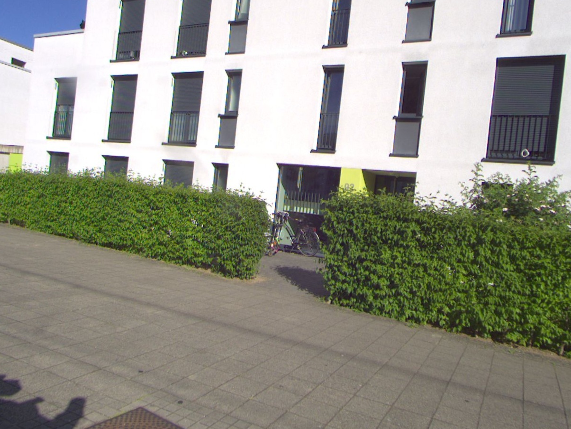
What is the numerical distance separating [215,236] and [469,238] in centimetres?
443

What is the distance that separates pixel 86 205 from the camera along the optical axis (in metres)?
10.9

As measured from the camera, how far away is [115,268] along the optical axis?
8.03 m

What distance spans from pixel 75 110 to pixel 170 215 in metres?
11.2

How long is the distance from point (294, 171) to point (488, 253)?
9537 millimetres

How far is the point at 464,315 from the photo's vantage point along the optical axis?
21.2ft

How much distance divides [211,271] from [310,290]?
2144 mm

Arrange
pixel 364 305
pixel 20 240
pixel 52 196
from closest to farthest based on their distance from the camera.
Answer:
pixel 364 305 < pixel 20 240 < pixel 52 196

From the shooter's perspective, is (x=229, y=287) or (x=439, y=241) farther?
(x=229, y=287)

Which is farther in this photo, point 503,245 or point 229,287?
point 229,287

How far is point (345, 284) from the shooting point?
699 centimetres

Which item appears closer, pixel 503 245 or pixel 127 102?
pixel 503 245

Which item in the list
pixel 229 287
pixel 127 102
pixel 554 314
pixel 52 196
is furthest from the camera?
pixel 127 102

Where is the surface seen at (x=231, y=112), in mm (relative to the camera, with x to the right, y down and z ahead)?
(-1727, -3127, 14870)

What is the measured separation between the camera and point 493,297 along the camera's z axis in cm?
595

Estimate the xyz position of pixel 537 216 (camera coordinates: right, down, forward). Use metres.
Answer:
(3.57, 0.03, 6.61)

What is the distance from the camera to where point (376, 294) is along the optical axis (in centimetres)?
672

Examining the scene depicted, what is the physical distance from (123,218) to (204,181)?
507 centimetres

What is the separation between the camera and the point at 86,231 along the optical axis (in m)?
11.0

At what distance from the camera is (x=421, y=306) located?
6.46 meters

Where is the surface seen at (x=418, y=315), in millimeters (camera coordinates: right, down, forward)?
(1827, 1334, 6430)

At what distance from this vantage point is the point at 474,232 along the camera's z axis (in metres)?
5.94

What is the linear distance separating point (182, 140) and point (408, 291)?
11.2 m
